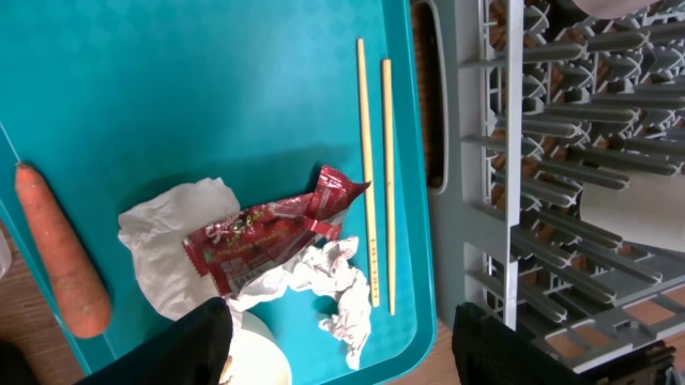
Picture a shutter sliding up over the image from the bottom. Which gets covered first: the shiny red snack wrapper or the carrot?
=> the carrot
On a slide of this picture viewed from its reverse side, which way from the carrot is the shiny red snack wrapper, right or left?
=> left
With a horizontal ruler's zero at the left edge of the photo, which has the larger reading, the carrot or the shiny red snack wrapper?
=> the shiny red snack wrapper
